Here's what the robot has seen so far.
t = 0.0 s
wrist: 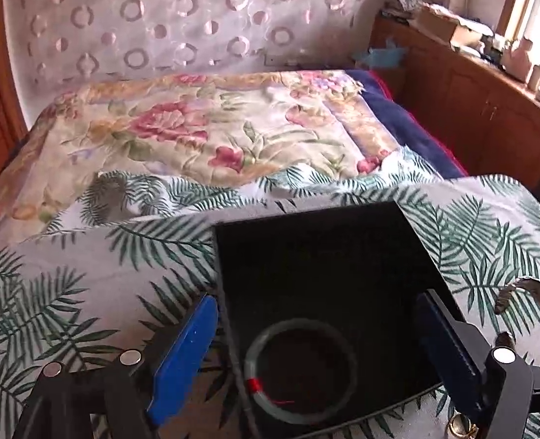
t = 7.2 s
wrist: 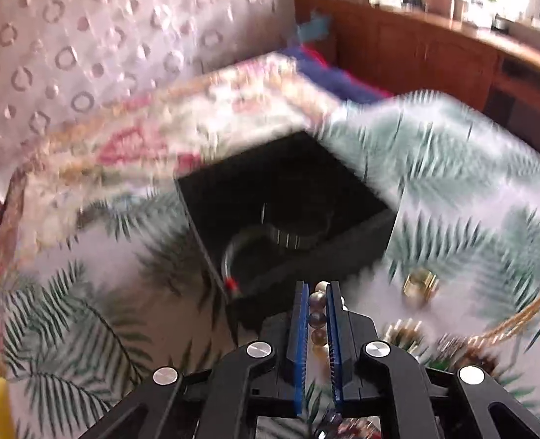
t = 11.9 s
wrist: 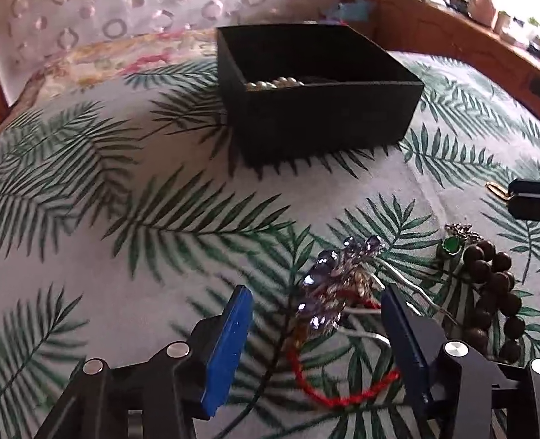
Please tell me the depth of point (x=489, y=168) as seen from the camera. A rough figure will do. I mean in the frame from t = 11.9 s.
22 cm
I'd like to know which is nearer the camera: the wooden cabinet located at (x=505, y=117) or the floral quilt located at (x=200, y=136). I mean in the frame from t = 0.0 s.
The floral quilt
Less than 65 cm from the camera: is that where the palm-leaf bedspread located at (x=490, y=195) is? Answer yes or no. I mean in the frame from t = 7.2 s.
Yes
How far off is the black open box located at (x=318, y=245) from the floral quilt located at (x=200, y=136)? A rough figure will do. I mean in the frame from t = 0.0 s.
74 cm
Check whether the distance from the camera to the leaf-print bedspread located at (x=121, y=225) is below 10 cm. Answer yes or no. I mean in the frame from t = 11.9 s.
No
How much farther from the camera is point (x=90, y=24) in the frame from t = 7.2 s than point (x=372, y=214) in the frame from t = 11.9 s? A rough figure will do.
112 cm
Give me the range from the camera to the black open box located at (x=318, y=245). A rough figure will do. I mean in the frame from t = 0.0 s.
21 cm
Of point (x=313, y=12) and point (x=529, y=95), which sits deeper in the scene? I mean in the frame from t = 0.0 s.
Point (x=313, y=12)
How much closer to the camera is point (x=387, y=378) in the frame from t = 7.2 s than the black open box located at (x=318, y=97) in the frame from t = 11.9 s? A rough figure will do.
10 cm
